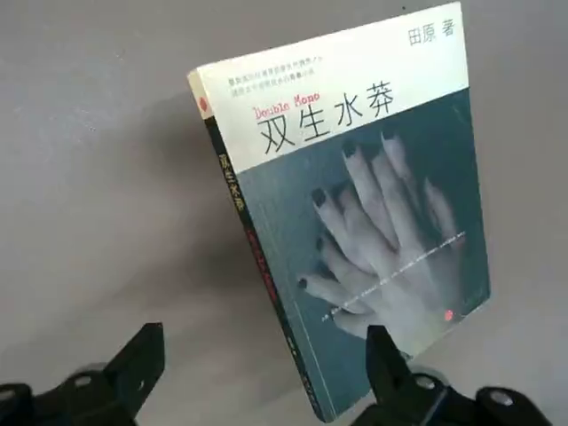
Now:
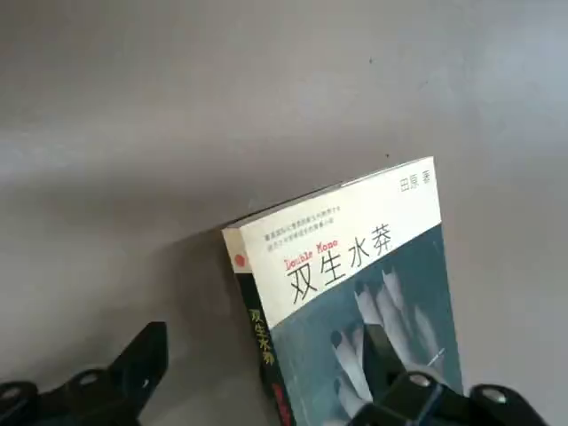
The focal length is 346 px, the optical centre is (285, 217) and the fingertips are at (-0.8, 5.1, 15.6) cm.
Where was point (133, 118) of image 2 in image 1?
out of view
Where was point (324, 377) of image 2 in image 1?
[303, 232]
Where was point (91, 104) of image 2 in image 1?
out of view
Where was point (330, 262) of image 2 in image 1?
[311, 117]
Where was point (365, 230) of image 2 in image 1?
[357, 86]
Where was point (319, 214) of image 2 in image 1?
[296, 63]
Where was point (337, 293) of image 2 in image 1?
[320, 151]
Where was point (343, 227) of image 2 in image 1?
[327, 80]
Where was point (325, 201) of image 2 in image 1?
[303, 49]
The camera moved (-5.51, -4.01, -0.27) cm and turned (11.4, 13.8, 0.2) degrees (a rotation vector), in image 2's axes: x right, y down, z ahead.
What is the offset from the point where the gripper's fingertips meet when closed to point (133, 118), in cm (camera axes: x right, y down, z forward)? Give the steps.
In image 1: out of view, so can't triangulate
Estimated depth: about 15.9 cm
Right of the camera = (x - centre x) * depth / focal length = (133 - 285) * 15.9 / 346 = -7.0 cm
Down from the camera = (y - centre y) * depth / focal length = (118 - 217) * 15.9 / 346 = -4.5 cm
Offset = (right, down, depth) - fingertips = (-7.0, -4.5, 15.9) - (-0.8, 5.1, 15.6) = (-6.2, -9.6, 0.3) cm
Between the fingers? no
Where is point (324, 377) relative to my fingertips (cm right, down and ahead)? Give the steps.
In image 1: (303, 232)
Lens distortion: small
Corrected for the turn = (303, 232) rotated by (-11.4, -13.8, -0.2) degrees = (218, 304)
Parallax in x = 218 - 324 = -106 px
Pixels from centre = 218 - 285 = -67 px
Depth = (focal length * move right - pixels from centre * move ahead) / parallax = (346 * (-5.51) - (-67) * (-0.27)) / (-106) = (-1906.46 - 18.09) / (-106) = -1924.55 / (-106) = 18.2 cm
Right of the camera = (x - centre x) * depth / focal length = (324 - 285) * 18.2 / 346 = 2.1 cm
Down from the camera = (y - centre y) * depth / focal length = (377 - 217) * 18.2 / 346 = 8.4 cm
Offset = (right, down, depth) - fingertips = (2.1, 8.4, 18.2) - (-0.8, 5.1, 15.6) = (2.9, 3.3, 2.6) cm
Between the fingers? no
